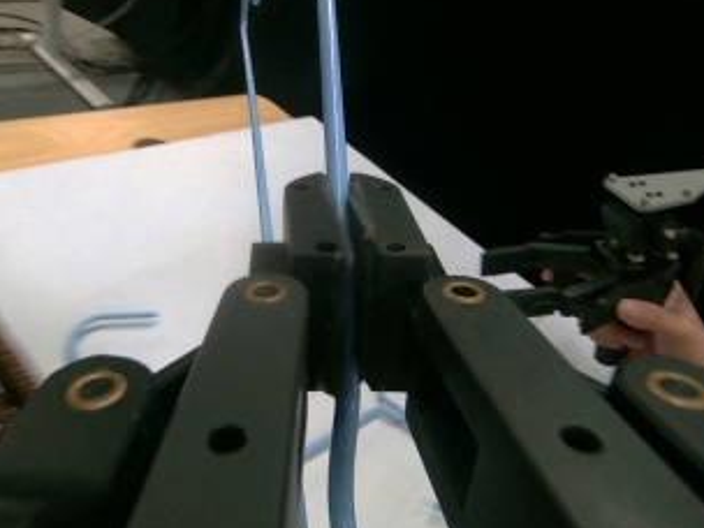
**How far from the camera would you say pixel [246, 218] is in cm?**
47.2 cm

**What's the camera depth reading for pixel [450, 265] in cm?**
56.7 cm

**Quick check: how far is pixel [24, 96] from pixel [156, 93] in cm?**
45.6 cm

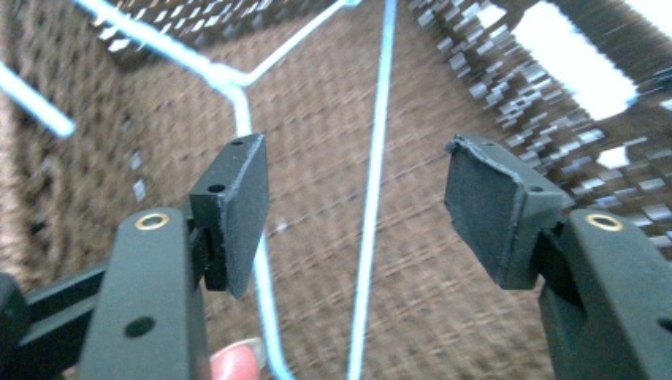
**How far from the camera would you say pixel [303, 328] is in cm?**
19.4 cm

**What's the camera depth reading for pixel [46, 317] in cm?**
6.5 cm

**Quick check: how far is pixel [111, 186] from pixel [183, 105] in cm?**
8.7 cm

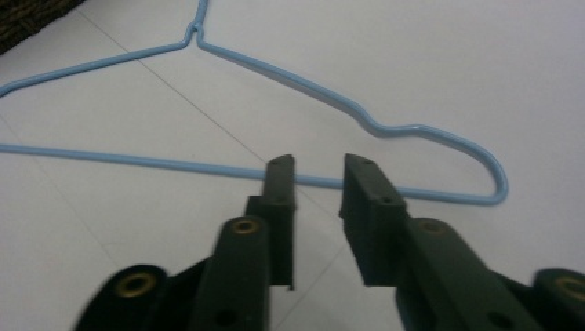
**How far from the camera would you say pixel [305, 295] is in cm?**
14.0 cm

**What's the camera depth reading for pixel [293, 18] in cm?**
22.2 cm

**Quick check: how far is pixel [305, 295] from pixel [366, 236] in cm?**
7.8 cm

